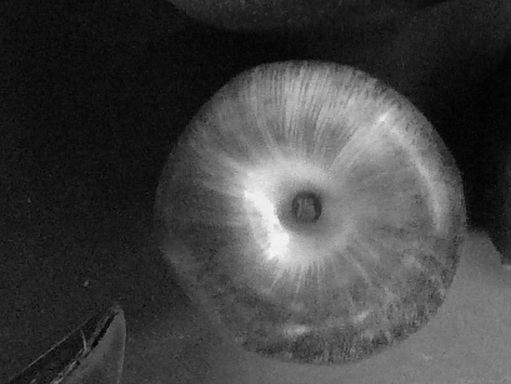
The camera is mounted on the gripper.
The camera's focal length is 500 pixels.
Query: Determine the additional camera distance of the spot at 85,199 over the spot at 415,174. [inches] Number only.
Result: 3.1
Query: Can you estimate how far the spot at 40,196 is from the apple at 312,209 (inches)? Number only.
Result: 4.6
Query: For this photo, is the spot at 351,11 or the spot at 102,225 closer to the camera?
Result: spot at 351,11
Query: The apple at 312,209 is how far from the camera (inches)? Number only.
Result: 4.2
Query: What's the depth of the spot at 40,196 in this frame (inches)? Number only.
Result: 7.2
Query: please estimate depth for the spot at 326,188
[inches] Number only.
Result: 4.2
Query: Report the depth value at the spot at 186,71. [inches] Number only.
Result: 7.1
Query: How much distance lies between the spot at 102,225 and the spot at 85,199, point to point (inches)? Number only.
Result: 0.4
